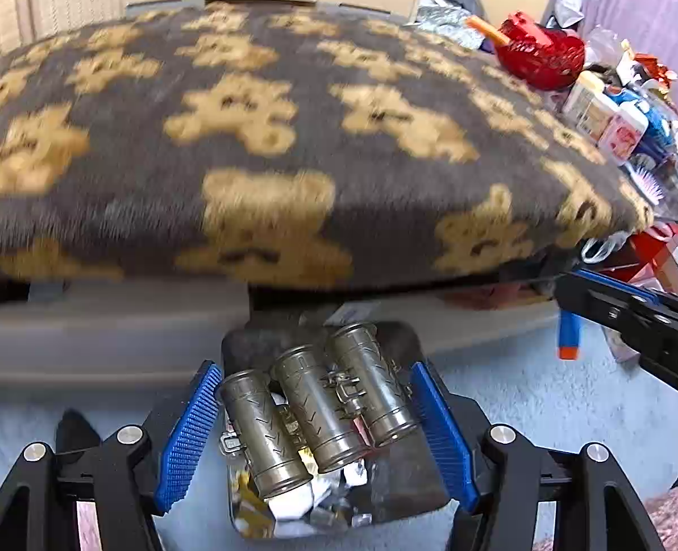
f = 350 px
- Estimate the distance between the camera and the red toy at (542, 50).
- 470 millimeters.
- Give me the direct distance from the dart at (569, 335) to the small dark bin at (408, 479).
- 192 millimeters.
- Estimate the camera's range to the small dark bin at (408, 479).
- 262 millimeters.
